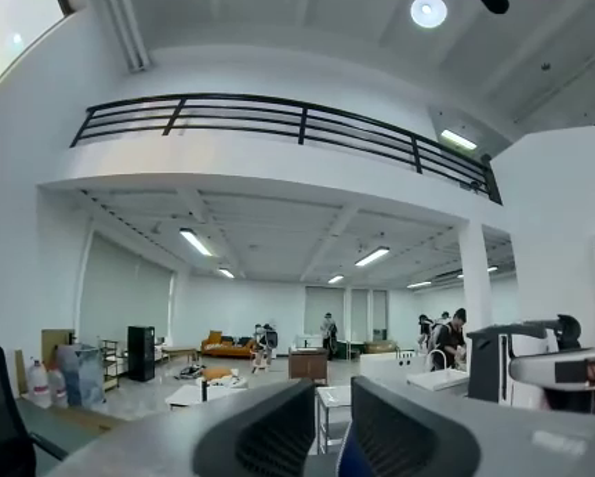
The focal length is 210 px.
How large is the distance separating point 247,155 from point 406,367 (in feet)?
14.90

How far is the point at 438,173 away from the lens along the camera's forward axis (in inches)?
94.37

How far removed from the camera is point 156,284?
4.59 metres

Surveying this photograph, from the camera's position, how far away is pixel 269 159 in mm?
1928

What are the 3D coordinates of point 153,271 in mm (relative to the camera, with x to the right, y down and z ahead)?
(-3423, 676, 4505)

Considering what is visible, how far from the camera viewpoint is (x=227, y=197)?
2593 mm

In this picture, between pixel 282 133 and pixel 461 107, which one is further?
pixel 461 107

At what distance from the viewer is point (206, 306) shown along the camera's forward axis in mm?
5392

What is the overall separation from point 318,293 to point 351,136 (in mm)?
4362

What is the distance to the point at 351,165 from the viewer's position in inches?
79.00

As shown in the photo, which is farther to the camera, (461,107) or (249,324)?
(249,324)

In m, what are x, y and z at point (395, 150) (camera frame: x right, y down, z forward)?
(1.212, -1.171, 2.439)

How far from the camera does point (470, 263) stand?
1.97 metres

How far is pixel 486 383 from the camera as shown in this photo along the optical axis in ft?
3.46

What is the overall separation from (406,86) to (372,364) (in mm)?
5201

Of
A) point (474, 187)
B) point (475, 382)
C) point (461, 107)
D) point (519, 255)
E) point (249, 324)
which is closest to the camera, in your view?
point (475, 382)

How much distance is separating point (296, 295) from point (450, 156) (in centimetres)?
477.6

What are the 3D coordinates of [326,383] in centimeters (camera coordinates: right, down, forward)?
(51.3, 284.5, 345.5)

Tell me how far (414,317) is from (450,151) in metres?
4.26

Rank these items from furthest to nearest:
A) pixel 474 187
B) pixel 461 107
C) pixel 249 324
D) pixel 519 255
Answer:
pixel 249 324 → pixel 461 107 → pixel 474 187 → pixel 519 255

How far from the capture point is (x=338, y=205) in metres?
2.59

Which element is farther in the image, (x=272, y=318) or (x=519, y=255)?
(x=272, y=318)

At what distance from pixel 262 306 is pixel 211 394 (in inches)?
163.84
